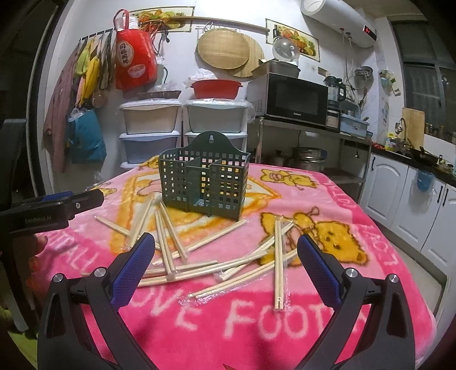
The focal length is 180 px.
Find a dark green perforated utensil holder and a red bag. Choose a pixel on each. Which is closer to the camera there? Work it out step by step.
Dark green perforated utensil holder: at (203, 176), depth ≈ 33.8 cm
Red bag: at (135, 55), depth ≈ 69.0 cm
Comparison: 33.8 < 69.0
Closer to the camera: dark green perforated utensil holder
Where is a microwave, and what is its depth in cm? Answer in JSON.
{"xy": [278, 96], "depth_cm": 86.1}
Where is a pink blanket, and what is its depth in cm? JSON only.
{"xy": [236, 329], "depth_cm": 13.3}
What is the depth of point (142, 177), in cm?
55.4
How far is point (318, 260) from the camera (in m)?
0.079
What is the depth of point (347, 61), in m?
1.191
